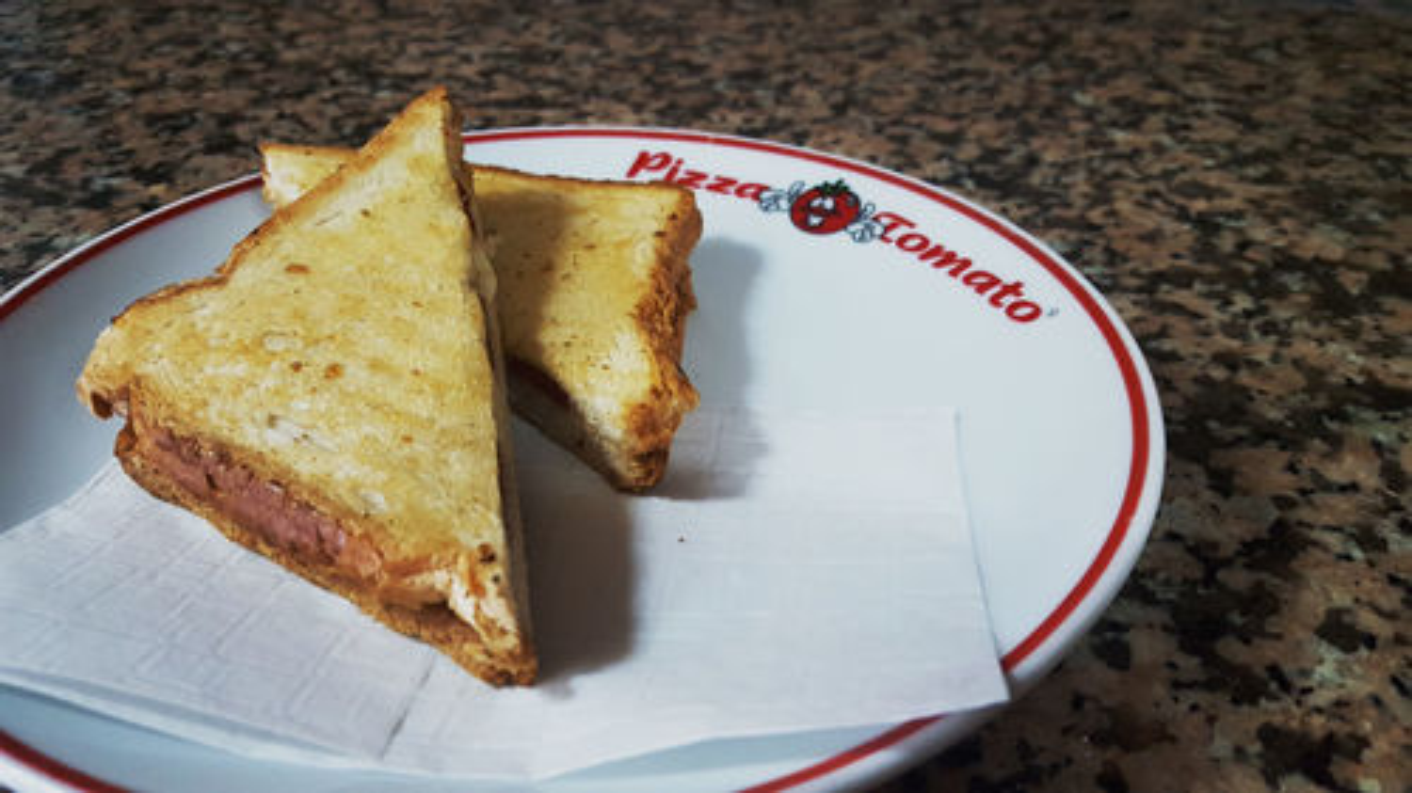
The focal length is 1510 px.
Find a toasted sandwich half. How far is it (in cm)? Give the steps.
Pixel: (343, 402)
Edge pixels: (280, 210), (484, 678)
Size in the image = sqrt((484 - 280)**2 + (678 - 210)**2) = 511 px
Actual size ~ 11.4 cm
Distance = focal length * actual size / size in the image = 1510 * 11.4 / 511 = 33.7 cm
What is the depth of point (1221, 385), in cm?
41.8
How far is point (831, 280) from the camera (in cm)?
41.8
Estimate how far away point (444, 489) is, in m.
0.314
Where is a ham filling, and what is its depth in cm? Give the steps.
Pixel: (255, 503)
Edge pixels: (136, 438), (377, 571)
Size in the image = sqrt((377 - 136)**2 + (571 - 438)**2) = 275 px
Actual size ~ 5.9 cm
Distance = focal length * actual size / size in the image = 1510 * 5.9 / 275 = 32.4 cm
